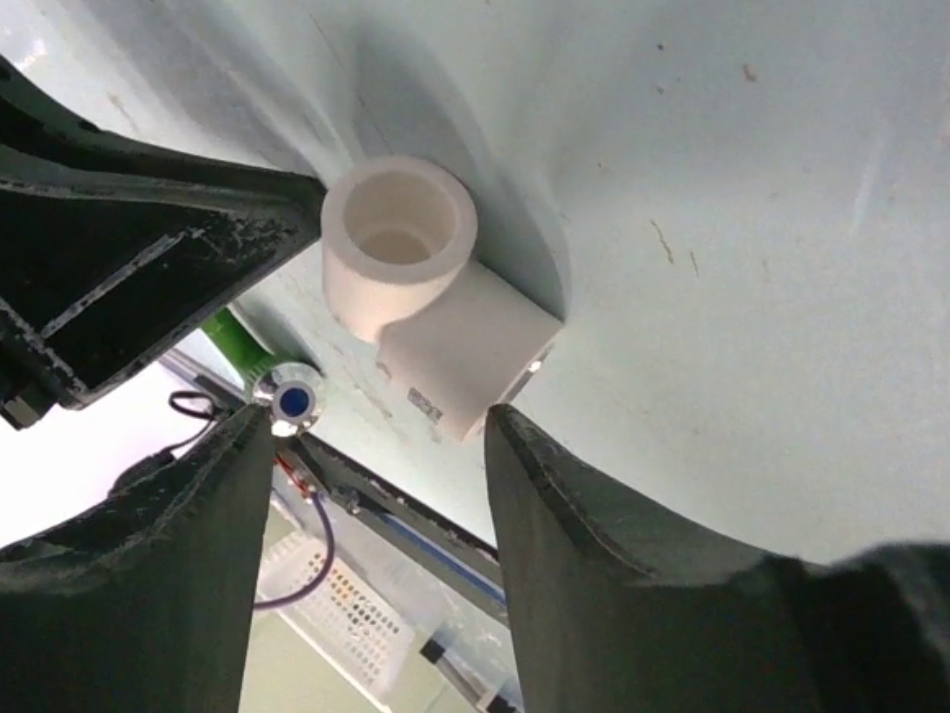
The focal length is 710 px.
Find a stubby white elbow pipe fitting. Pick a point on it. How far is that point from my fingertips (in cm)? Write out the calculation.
Where the fingertips would meet: at (376, 413), depth: about 14.9 cm
Stubby white elbow pipe fitting: at (463, 334), depth: about 15.9 cm
Forward = object depth - fingertip depth = 15.9 - 14.9 = 1.0 cm
Right of the fingertips: about 1.9 cm
Down from the fingertips: about -1.6 cm
Total distance = sqrt(forward^2 + right^2 + down^2) = sqrt(1.0^2 + 1.9^2 + (-1.6)^2) = 2.7 cm
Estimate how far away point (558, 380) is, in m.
0.192
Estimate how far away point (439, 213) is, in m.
0.158
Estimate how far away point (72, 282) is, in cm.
18.4
